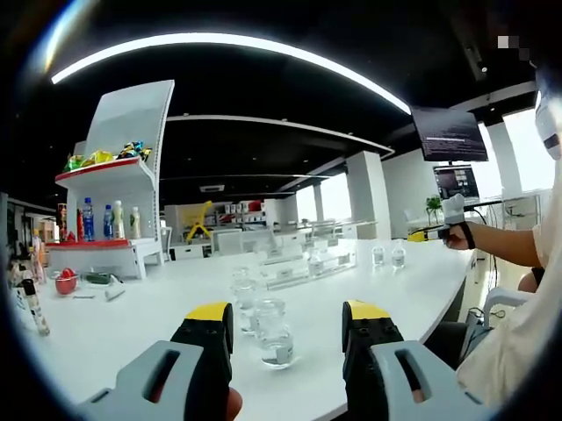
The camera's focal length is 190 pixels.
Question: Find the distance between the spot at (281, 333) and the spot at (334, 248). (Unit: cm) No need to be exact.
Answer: Around 47 cm

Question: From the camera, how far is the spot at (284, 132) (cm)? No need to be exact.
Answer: Around 357 cm

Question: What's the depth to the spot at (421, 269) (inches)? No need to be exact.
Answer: Around 17 in

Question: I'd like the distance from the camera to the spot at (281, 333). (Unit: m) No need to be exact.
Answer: Around 0.19 m

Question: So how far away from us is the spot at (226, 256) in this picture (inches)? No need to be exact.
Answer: Around 46 in

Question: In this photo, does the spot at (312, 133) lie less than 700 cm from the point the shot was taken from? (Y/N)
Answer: Y

